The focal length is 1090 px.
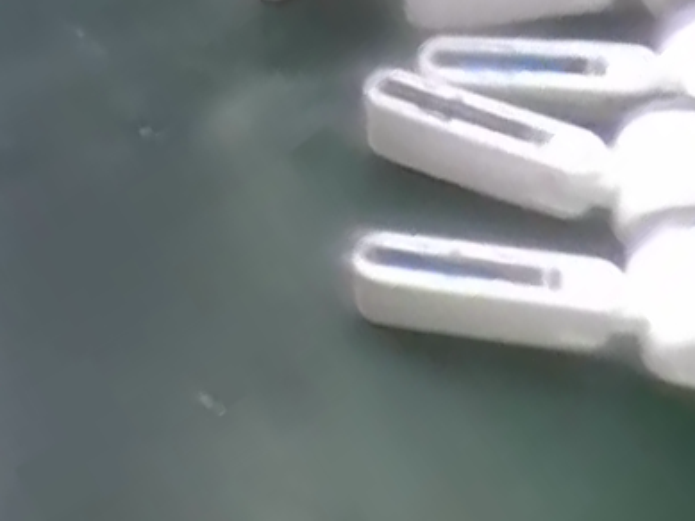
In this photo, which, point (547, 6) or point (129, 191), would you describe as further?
point (547, 6)

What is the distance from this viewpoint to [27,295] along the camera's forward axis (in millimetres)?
441

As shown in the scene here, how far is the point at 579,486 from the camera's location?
0.430 metres

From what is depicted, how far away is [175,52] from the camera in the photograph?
1.641 ft

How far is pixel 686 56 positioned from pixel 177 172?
0.728ft

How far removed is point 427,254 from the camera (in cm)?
41.2

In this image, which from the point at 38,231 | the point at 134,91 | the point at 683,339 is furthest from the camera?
the point at 134,91

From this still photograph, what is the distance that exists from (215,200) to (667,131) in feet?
0.617

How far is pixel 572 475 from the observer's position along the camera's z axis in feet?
1.417

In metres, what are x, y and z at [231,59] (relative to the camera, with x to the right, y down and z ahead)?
(-0.053, -0.092, 0.498)

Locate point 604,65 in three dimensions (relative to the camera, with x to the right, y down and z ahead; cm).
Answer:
(10.8, -8.2, 44.9)

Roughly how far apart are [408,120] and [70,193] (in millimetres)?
142

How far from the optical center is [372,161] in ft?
1.550

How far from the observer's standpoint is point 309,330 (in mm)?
453

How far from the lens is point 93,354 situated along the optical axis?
0.449 meters

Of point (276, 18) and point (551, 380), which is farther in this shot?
point (276, 18)

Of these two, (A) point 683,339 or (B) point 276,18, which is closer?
(A) point 683,339

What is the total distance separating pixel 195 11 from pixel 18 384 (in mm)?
189

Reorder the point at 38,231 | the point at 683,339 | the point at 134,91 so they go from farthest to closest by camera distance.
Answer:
the point at 134,91 > the point at 38,231 > the point at 683,339

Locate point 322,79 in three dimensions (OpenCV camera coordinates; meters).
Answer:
(-0.011, -0.082, 0.489)

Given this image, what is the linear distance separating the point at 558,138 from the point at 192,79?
16.8 cm

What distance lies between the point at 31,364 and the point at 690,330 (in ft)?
0.842

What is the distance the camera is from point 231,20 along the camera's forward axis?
509 mm
